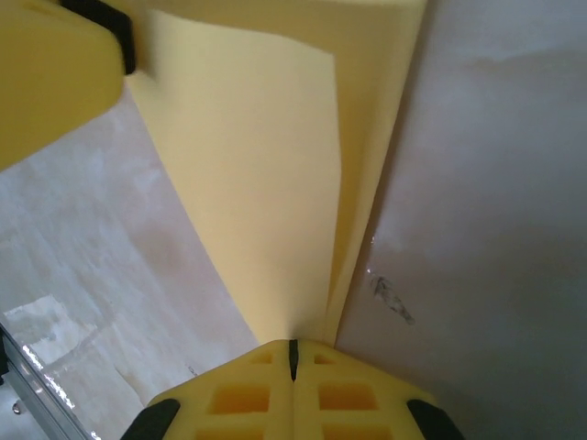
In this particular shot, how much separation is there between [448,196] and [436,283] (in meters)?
0.017

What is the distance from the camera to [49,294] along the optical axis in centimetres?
19.1

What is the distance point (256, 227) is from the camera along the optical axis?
88 millimetres

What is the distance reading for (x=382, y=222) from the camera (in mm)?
71

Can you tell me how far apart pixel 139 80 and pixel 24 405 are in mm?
320

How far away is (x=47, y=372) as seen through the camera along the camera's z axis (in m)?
0.235

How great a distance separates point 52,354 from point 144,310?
13.1 centimetres

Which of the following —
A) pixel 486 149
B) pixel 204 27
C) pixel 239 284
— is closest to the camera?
pixel 486 149

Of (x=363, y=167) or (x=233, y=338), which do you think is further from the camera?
(x=233, y=338)

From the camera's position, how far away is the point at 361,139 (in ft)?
0.218

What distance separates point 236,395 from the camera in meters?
0.073

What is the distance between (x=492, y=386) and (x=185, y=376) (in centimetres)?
10.3

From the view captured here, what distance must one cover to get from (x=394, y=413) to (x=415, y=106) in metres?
0.052

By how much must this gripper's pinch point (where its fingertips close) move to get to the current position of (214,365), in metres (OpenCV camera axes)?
(-0.027, 0.011, 0.026)

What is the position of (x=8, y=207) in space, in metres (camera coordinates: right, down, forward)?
(-0.154, -0.009, 0.193)

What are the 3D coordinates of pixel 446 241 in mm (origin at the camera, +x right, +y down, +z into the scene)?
(27, 3, 65)

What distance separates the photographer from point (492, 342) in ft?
0.213

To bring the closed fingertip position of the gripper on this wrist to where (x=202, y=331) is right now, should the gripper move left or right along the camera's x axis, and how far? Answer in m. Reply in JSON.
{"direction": "left", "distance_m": 0.030}

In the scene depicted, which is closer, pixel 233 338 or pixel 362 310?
pixel 362 310

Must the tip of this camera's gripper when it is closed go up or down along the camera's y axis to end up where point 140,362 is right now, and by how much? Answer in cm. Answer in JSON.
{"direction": "down", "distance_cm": 2.3}

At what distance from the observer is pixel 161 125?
9.9cm

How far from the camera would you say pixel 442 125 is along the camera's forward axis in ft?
0.197

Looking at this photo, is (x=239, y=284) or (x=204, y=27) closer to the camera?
(x=204, y=27)

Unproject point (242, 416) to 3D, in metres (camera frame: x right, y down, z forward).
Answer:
(-0.009, 0.032, 0.060)

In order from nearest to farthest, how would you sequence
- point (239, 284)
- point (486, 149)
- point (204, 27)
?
1. point (486, 149)
2. point (204, 27)
3. point (239, 284)

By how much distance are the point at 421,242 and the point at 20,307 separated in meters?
0.262

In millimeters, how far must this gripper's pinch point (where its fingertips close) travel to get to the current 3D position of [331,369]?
21
